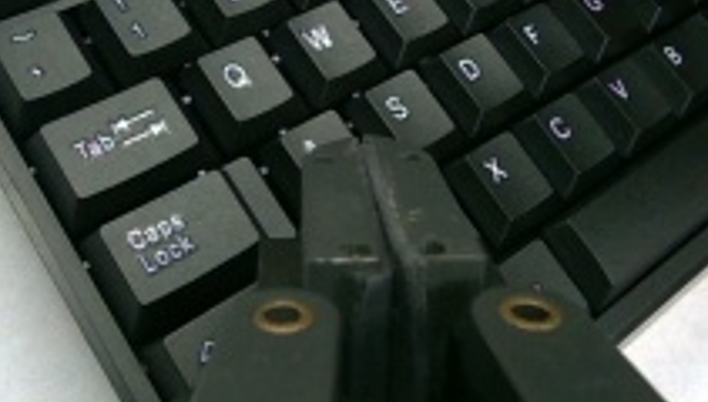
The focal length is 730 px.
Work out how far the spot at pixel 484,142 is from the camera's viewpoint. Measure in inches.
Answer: 5.6 inches
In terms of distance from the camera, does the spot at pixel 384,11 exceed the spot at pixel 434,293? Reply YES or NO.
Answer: YES
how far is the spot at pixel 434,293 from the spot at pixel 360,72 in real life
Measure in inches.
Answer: 2.7 inches
